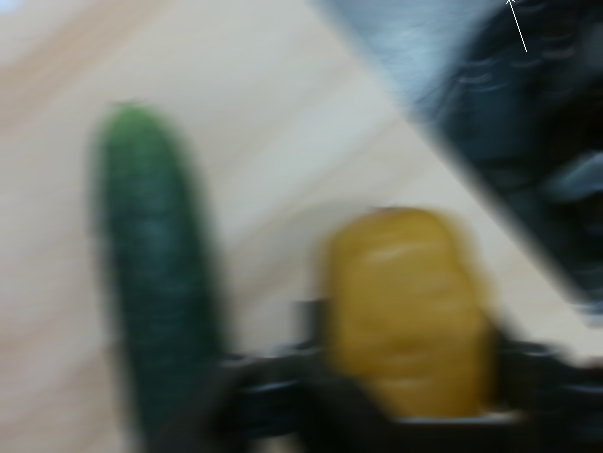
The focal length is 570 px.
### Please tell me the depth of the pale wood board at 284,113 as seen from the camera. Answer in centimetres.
22.9

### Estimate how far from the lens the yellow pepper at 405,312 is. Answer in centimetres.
16.3

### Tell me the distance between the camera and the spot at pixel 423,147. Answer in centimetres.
22.5

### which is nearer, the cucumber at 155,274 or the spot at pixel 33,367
cucumber at 155,274

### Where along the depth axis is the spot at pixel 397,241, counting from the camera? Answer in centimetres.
17.1

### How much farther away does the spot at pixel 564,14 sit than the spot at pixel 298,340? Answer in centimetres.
39.3

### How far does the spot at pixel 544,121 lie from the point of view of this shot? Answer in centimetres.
62.6

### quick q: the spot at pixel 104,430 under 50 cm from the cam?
yep

